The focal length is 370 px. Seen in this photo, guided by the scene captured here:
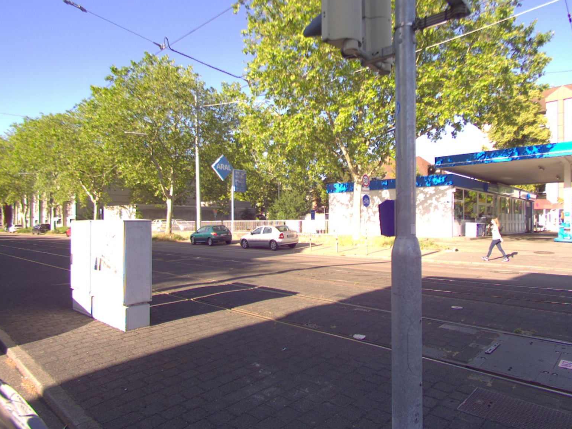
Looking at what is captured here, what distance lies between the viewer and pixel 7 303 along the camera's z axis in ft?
22.3

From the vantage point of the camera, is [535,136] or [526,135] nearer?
[535,136]

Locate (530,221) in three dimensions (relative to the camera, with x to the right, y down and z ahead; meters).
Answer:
(25.16, 0.73, 36.72)

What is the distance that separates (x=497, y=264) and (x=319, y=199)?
187ft

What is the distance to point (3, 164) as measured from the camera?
61319mm

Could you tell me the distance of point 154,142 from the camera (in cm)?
3010

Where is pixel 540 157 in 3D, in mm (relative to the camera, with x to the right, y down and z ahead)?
(13400, -2932, 18747)

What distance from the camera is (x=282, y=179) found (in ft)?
191

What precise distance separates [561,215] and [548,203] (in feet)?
11.4

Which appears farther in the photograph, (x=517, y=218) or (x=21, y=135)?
(x=21, y=135)

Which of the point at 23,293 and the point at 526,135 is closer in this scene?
the point at 23,293

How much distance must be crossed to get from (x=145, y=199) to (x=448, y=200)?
5948cm

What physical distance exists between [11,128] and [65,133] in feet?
90.8

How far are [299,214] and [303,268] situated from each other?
20432 millimetres

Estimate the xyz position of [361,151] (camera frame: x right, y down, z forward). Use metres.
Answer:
(4.50, -3.61, 21.73)

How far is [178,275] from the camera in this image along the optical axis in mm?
10036

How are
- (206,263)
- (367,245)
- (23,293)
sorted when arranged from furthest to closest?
(367,245), (206,263), (23,293)

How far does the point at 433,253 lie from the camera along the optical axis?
16.8m

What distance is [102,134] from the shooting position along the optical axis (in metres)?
28.0

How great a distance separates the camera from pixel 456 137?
2012 centimetres

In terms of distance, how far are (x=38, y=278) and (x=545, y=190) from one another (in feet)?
204

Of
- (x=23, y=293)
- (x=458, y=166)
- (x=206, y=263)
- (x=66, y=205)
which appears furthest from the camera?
(x=66, y=205)

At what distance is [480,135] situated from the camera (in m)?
59.3
